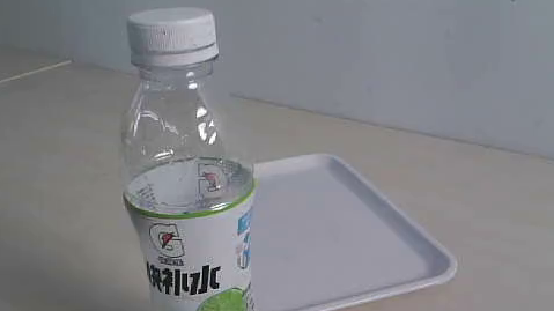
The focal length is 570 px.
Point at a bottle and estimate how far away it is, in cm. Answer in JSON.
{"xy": [190, 249], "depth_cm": 27.4}
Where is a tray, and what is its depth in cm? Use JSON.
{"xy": [346, 236], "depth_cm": 48.4}
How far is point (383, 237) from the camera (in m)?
0.481
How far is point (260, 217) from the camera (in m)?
0.512
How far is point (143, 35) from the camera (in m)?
0.239
